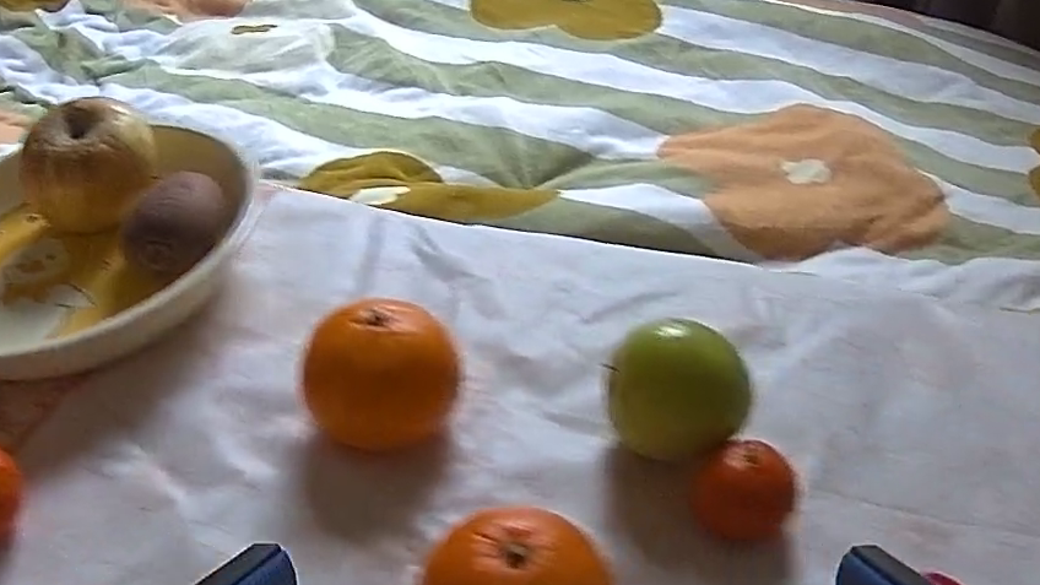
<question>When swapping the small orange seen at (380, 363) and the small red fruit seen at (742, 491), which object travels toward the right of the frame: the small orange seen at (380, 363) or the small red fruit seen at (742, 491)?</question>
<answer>The small orange.</answer>
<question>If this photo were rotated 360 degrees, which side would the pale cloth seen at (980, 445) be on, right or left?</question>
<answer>Right.</answer>
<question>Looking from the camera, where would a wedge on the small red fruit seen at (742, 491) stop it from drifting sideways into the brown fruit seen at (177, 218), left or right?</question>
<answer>Left.</answer>
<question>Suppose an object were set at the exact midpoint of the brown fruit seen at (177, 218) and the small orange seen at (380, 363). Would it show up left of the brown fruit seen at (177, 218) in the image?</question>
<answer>No.</answer>
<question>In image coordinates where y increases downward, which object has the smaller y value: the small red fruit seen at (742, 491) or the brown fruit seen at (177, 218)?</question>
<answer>The brown fruit.</answer>
